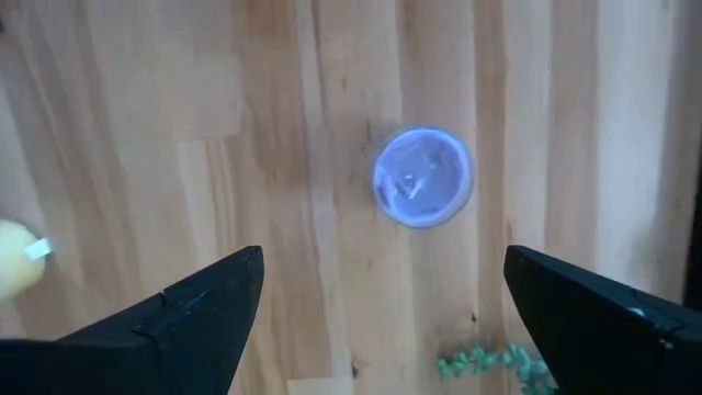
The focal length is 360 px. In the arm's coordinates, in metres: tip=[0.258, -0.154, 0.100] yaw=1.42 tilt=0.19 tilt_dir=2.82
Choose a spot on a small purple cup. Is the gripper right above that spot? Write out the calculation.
Small purple cup: at (425, 178)
Going straight down, the gripper lands at: (369, 196)
Gap right in the image ≈ 0.027 m
Gap up in the image ≈ 0.015 m
Image right, in the arm's axes = (cos(yaw), sin(yaw)) = (cos(1.42), sin(1.42)) = (0.150, 0.989)
Image up, in the arm's axes = (-sin(yaw), cos(yaw)) = (-0.989, 0.150)
Move = gap right × image right + gap up × image up = 0.027 × (0.150, 0.989) + 0.015 × (-0.989, 0.150) = (-0.011, 0.029) m
Goal = tip + move = (0.258, -0.154) + (-0.011, 0.029) = (0.247, -0.125) m
Distance to move = √((-0.011)² + 0.029²) = 0.031 m
Lined up (within 0.02 m)? 0.031 ≥ 0.02, so no
